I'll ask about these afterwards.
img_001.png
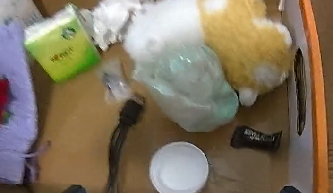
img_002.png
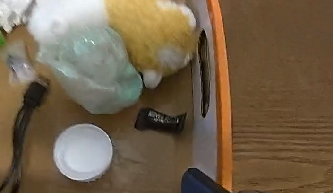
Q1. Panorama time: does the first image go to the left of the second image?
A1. yes

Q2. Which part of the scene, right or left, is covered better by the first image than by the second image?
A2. left

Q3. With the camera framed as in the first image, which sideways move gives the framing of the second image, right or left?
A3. right

